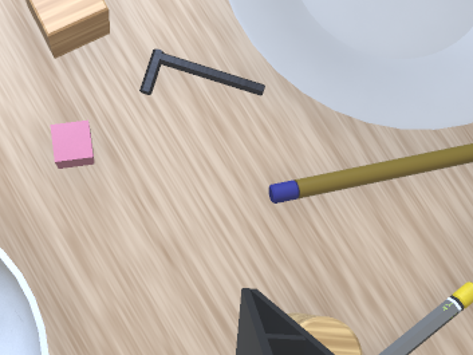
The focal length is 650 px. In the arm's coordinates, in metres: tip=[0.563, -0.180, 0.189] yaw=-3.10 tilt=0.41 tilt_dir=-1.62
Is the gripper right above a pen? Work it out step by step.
Pen: pixel (385, 170)
Going straight down, the gripper lands at: (113, 301)
Offset right in the image ≈ 0.135 m
Offset up in the image ≈ 0.074 m
Image right, in the arm's axes = (cos(yaw), sin(yaw)) = (cos(-3.10), sin(-3.10)) = (-0.999, -0.042)
Image up, in the arm's axes = (-sin(yaw), cos(yaw)) = (0.042, -0.999)
Move = offset right × image right + offset up × image up = 0.135 × (-0.999, -0.042) + 0.074 × (0.042, -0.999) = (-0.132, -0.080) m
Goal = tip + move = (0.563, -0.180) + (-0.132, -0.080) = (0.431, -0.260) m
Length of the move = √((-0.132)² + (-0.080)²) = 0.154 m
Lined up (within 0.02 m)? 0.154 ≥ 0.02, so no
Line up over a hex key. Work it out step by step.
Hex key: pixel (193, 70)
Going straight down, the gripper lands at: (113, 301)
Offset right in the image ≈ 0.034 m
Offset up in the image ≈ 0.123 m
Image right, in the arm's axes = (cos(yaw), sin(yaw)) = (cos(-3.10), sin(-3.10)) = (-0.999, -0.042)
Image up, in the arm's axes = (-sin(yaw), cos(yaw)) = (0.042, -0.999)
Move = offset right × image right + offset up × image up = 0.034 × (-0.999, -0.042) + 0.123 × (0.042, -0.999) = (-0.029, -0.124) m
Goal = tip + move = (0.563, -0.180) + (-0.029, -0.124) = (0.534, -0.304) m
Length of the move = √((-0.029)² + (-0.124)²) = 0.127 m
Lined up before moving (within 0.02 m)? 0.127 ≥ 0.02, so no
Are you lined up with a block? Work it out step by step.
Block: pixel (73, 144)
Going straight down, the gripper lands at: (113, 301)
Offset right in the image ≈ -0.025 m
Offset up in the image ≈ 0.075 m
Image right, in the arm's axes = (cos(yaw), sin(yaw)) = (cos(-3.10), sin(-3.10)) = (-0.999, -0.042)
Image up, in the arm's axes = (-sin(yaw), cos(yaw)) = (0.042, -0.999)
Move = offset right × image right + offset up × image up = -0.025 × (-0.999, -0.042) + 0.075 × (0.042, -0.999) = (0.028, -0.074) m
Goal = tip + move = (0.563, -0.180) + (0.028, -0.074) = (0.591, -0.254) m
Length of the move = √(0.028² + (-0.074)²) = 0.079 m
Lined up (within 0.02 m)? 0.079 ≥ 0.02, so no
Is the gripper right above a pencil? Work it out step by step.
Pencil: pixel (420, 332)
Going straight down, the gripper lands at: (113, 301)
Offset right in the image ≈ 0.153 m
Offset up in the image ≈ -0.006 m
Image right, in the arm's axes = (cos(yaw), sin(yaw)) = (cos(-3.10), sin(-3.10)) = (-0.999, -0.042)
Image up, in the arm's axes = (-sin(yaw), cos(yaw)) = (0.042, -0.999)
Move = offset right × image right + offset up × image up = 0.153 × (-0.999, -0.042) + (-0.006) × (0.042, -0.999) = (-0.153, 0.000) m
Goal = tip + move = (0.563, -0.180) + (-0.153, 0.000) = (0.410, -0.180) m
Length of the move = √((-0.153)² + 0.000²) = 0.153 m
Lined up (within 0.02 m)? 0.153 ≥ 0.02, so no
